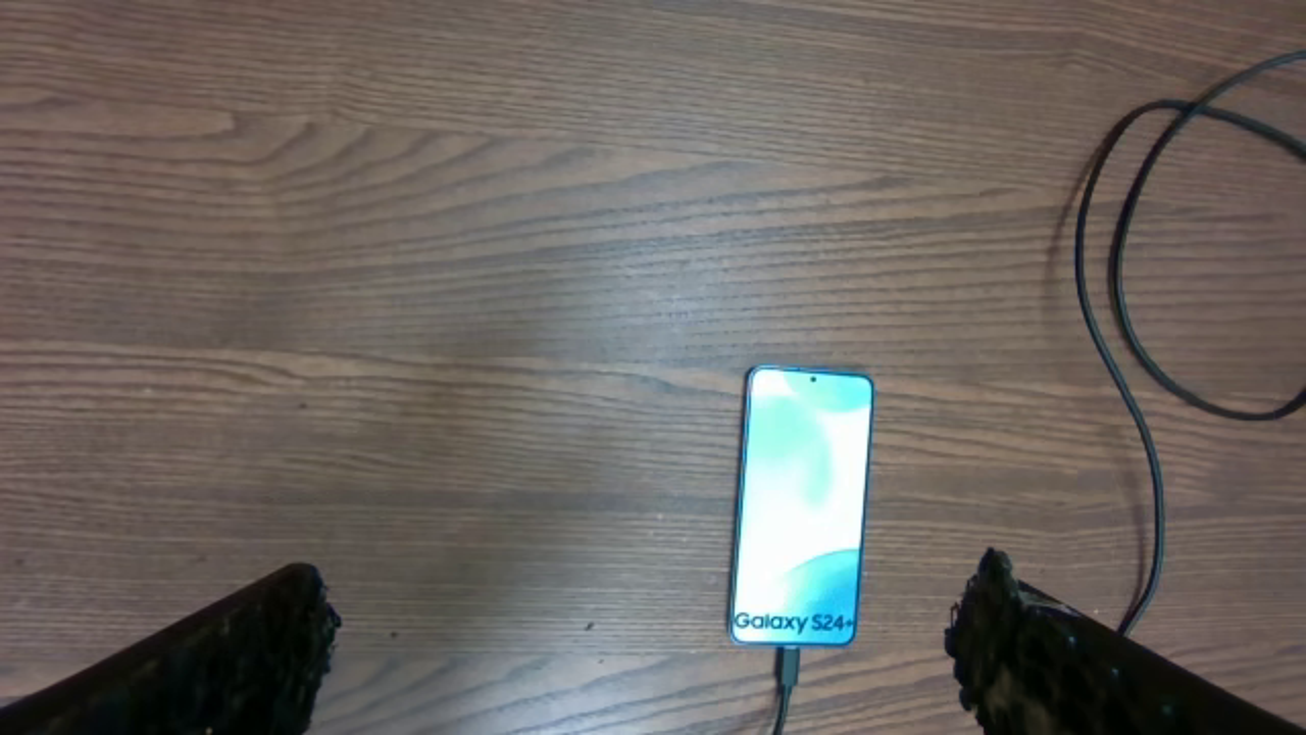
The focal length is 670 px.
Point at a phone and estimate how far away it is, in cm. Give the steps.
Location: (809, 407)
Opposite edges: (792, 643), (812, 370)
Size in the image = sqrt((812 - 792)^2 + (643 - 370)^2) = 274 px
Physical size: about 15.6 cm
Depth = focal length * physical size / size in the image = 670 * 15.6 / 274 = 38.1 cm
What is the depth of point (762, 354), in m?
0.38
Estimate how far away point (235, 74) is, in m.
0.34
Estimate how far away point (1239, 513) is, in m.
0.43
